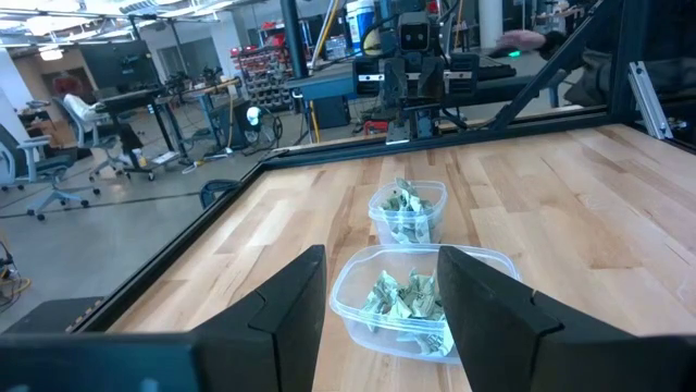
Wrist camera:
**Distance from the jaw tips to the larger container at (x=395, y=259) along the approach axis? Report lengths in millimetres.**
approx. 181 millimetres

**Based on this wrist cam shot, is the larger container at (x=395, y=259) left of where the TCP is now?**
nope

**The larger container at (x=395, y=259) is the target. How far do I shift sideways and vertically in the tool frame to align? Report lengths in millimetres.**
29 millimetres right, 102 millimetres down

